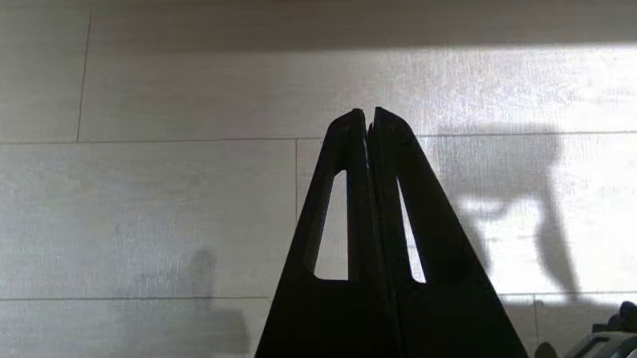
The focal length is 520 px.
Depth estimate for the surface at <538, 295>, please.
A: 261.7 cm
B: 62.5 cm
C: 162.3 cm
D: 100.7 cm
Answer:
B
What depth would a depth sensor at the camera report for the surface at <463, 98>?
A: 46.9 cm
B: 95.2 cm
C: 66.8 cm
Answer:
C
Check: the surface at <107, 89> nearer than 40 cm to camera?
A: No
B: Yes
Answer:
A
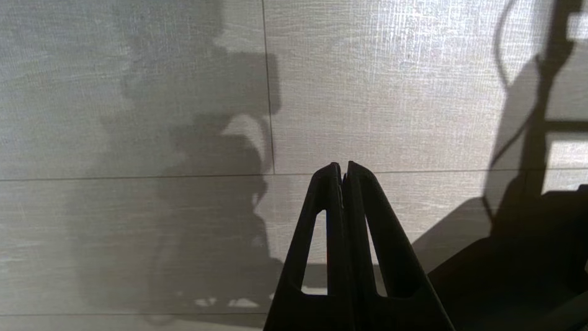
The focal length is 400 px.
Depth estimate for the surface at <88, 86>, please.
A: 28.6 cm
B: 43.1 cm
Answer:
B
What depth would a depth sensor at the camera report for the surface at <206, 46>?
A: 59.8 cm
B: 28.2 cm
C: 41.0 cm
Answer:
C
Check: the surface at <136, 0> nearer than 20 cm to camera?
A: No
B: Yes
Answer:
A
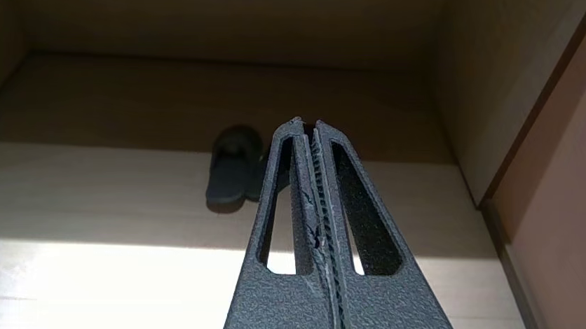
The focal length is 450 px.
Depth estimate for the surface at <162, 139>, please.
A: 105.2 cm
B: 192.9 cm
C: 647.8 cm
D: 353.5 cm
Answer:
A
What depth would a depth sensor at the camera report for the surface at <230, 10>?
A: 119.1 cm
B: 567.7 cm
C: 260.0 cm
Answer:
A
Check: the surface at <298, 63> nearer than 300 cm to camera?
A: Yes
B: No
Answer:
A
